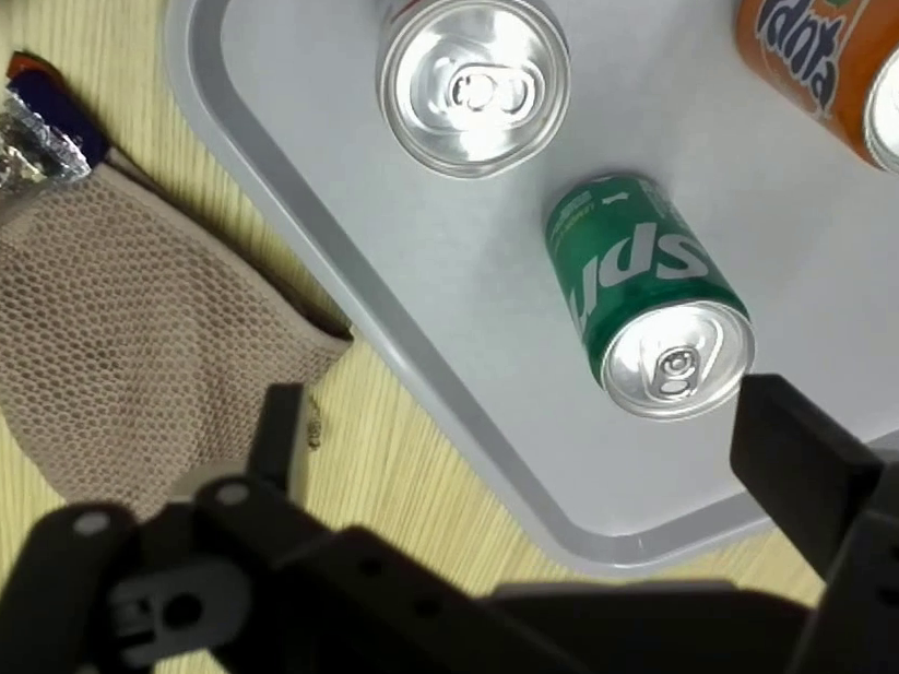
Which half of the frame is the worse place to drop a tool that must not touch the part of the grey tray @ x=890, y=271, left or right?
right
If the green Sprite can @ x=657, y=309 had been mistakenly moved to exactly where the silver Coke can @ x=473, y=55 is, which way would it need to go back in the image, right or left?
right
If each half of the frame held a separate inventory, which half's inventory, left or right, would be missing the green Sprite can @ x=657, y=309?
left
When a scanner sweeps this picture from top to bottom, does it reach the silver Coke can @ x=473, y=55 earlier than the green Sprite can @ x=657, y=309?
yes
